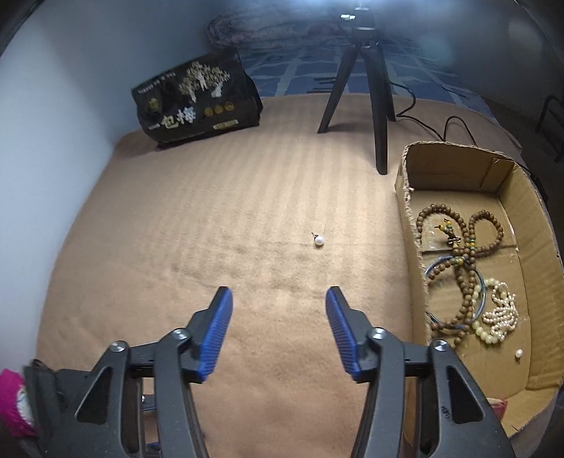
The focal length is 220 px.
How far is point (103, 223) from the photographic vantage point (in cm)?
32.6

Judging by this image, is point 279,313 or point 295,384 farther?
point 279,313

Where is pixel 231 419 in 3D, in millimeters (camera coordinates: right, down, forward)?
(-44, 167, 137)

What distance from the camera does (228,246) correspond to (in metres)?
0.234

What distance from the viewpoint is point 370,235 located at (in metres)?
0.204

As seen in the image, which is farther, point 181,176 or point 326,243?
point 181,176

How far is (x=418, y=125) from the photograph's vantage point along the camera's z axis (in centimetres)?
27.8

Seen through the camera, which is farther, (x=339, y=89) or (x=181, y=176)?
(x=181, y=176)

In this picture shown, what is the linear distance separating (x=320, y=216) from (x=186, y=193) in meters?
0.196

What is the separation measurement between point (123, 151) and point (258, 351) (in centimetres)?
60.3

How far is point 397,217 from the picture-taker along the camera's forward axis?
20.7 cm

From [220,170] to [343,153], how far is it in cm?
17.5

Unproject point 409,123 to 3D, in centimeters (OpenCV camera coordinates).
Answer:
(20.6, -17.2, 28.5)

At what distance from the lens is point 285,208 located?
0.800 feet

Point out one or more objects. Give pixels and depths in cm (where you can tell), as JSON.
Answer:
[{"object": "black printed bag", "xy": [197, 100], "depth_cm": 31.6}, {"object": "single pearl earring", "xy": [319, 240], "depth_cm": 21.0}, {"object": "pearl bracelet", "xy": [499, 314]}, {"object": "cardboard box", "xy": [531, 196]}, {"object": "black tripod", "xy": [373, 85], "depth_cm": 19.3}, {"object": "loose pearl", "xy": [519, 352]}]

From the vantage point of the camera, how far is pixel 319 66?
0.523 meters

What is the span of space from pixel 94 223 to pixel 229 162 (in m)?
0.322

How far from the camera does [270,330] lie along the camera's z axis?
0.177 meters
